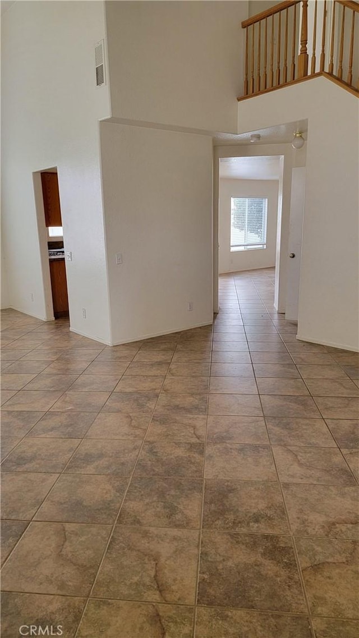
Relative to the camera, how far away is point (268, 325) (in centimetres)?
591

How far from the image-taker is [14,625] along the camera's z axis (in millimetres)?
1599

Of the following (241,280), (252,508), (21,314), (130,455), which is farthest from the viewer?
(241,280)

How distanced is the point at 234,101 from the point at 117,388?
3.97m

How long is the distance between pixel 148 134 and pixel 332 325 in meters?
3.08

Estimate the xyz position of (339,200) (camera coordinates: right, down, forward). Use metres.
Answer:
(1.75, -1.30, 4.55)

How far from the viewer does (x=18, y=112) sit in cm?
603

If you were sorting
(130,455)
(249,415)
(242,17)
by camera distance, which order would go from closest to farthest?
1. (130,455)
2. (249,415)
3. (242,17)

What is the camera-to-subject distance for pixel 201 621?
1594 mm

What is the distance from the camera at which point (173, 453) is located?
9.11 ft

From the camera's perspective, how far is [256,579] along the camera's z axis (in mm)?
1777

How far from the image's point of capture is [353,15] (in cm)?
436

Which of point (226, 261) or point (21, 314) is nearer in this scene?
point (21, 314)

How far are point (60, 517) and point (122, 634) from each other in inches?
30.4

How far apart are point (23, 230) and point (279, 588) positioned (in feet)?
19.9

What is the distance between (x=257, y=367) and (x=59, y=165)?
3551 mm

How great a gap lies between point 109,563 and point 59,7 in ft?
18.3

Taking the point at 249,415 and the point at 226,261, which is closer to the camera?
the point at 249,415

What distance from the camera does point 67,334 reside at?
5723mm

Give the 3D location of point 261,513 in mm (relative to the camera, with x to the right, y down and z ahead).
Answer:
(429, 1014, 2182)

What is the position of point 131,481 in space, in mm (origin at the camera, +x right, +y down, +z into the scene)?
(-286, 965, 2486)

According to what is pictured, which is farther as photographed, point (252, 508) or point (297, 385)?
point (297, 385)

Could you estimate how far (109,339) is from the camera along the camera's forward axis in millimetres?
5109
